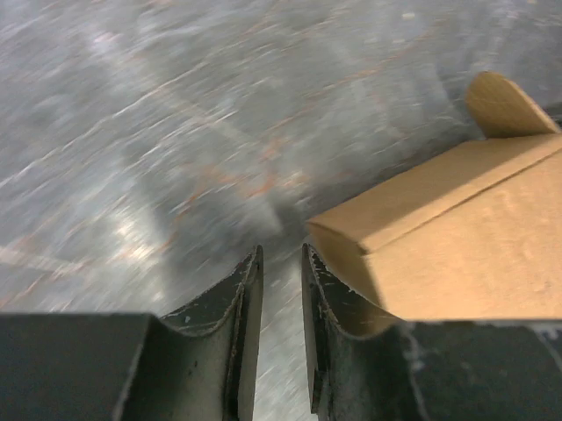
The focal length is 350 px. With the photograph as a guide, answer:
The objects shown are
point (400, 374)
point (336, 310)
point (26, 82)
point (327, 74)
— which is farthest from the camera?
point (327, 74)

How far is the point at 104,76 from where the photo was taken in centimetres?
13.0

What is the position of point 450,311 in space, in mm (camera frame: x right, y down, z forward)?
(57, 35, 120)

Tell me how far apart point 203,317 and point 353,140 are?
0.112m

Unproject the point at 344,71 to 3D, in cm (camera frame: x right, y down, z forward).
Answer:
(2.6, -6.3, 15.4)

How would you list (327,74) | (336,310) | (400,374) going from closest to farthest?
(400,374) → (336,310) → (327,74)

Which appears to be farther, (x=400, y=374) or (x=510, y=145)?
(x=510, y=145)

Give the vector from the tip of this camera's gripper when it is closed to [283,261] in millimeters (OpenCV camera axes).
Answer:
(1, 4, 8)

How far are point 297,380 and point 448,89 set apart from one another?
0.161m

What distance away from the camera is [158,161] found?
13.8 centimetres

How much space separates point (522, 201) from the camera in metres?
0.123

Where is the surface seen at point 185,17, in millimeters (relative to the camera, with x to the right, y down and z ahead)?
(-40, -76, 134)

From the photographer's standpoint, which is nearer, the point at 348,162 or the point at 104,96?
the point at 104,96

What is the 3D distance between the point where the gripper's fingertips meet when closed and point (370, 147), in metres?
0.066

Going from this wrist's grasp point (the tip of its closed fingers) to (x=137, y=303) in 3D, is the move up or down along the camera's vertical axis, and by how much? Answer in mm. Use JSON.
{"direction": "down", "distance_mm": 19}

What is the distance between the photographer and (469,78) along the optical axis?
0.171 m

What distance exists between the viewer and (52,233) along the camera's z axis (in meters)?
0.132

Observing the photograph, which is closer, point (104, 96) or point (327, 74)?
point (104, 96)

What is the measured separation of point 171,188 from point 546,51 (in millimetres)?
204

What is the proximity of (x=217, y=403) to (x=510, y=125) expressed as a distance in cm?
15.5

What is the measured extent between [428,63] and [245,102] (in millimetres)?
91

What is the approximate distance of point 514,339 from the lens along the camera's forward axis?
3.2cm

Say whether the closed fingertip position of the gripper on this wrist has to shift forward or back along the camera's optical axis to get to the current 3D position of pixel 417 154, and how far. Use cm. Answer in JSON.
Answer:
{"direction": "forward", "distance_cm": 1.9}

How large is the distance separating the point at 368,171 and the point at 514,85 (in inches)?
2.61

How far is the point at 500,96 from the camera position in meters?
0.142

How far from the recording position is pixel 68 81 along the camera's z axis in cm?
12.7

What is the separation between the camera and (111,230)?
0.450ft
